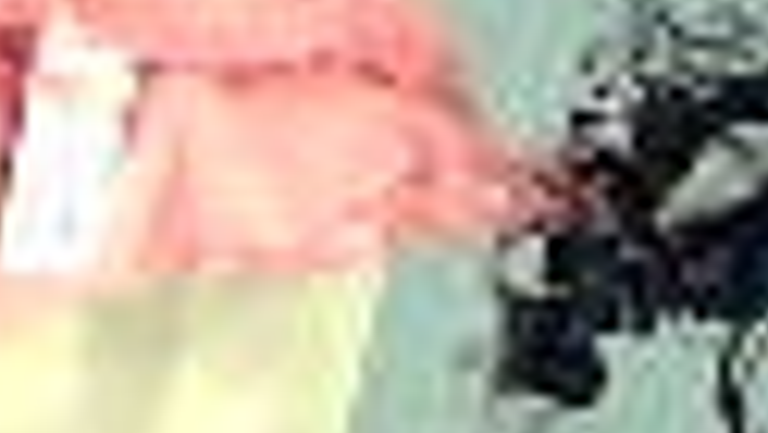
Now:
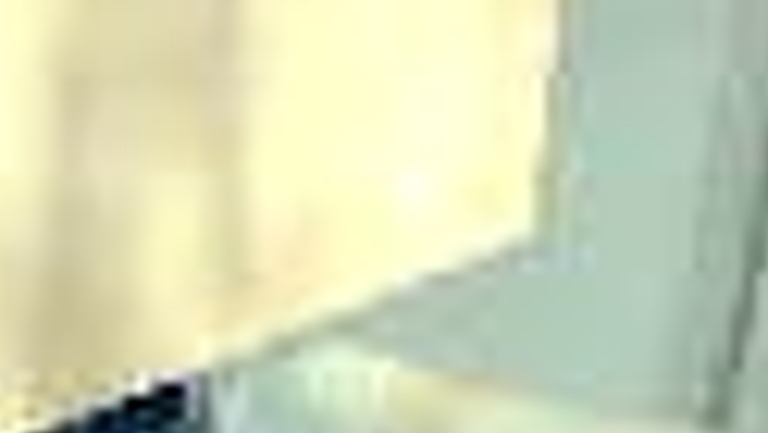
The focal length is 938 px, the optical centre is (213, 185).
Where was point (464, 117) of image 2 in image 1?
[304, 405]
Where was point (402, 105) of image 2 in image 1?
[258, 414]
